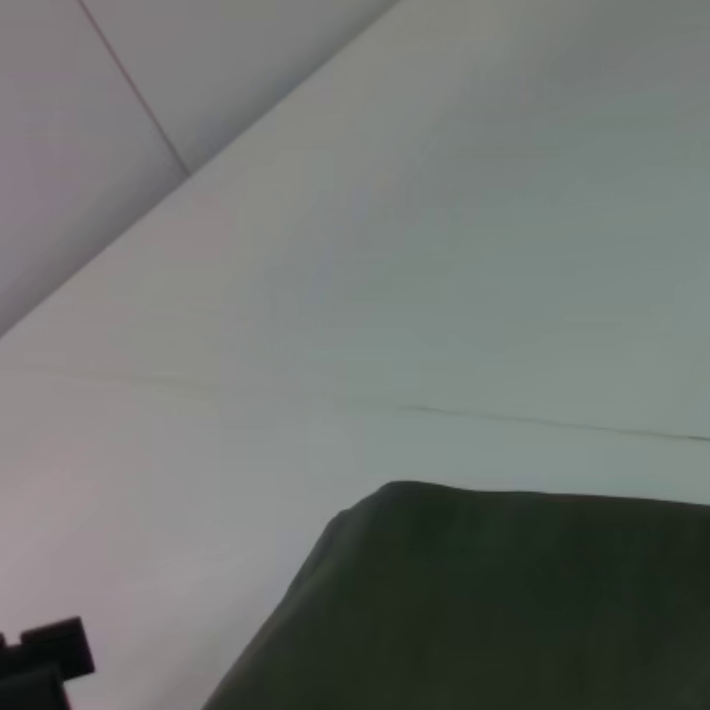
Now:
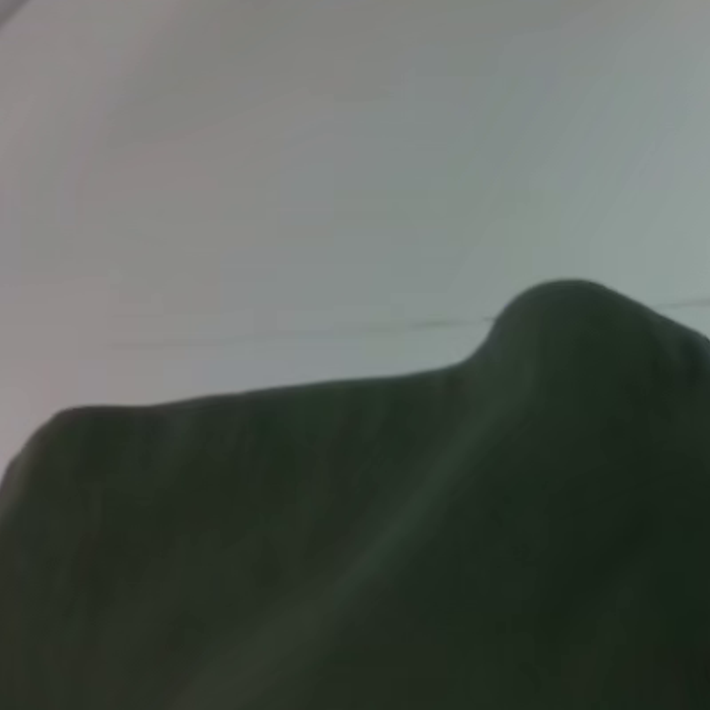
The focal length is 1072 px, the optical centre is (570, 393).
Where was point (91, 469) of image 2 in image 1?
[421, 546]
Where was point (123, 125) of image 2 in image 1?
[419, 193]
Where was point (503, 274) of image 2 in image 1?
out of view
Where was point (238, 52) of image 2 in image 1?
[531, 139]
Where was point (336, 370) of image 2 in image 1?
[614, 470]
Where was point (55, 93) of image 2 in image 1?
[357, 152]
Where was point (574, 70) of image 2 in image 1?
out of view
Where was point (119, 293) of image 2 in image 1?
[410, 357]
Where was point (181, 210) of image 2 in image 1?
[471, 286]
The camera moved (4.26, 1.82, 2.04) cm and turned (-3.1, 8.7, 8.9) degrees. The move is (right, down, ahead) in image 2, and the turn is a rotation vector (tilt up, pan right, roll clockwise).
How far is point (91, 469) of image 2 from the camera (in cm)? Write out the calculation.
In image 1: (421, 546)
Lens distortion: small
Corrected for the turn = (421, 546) rotated by (3.1, -8.7, -8.9) degrees = (274, 526)
Shift in x = 274 - 91 = 183 px
Pixels from centre = 274 - 570 = -296 px
Depth = (focal length * move right - pixels from centre * move ahead) / shift = (1072 * 4.26 - (-296) * 2.04) / 183 = (4566.72 - (-603.84)) / 183 = 5170.56 / 183 = 28.3 cm
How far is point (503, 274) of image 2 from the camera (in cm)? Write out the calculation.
In image 1: out of view, so can't triangulate
Depth by eye: about 39.7 cm
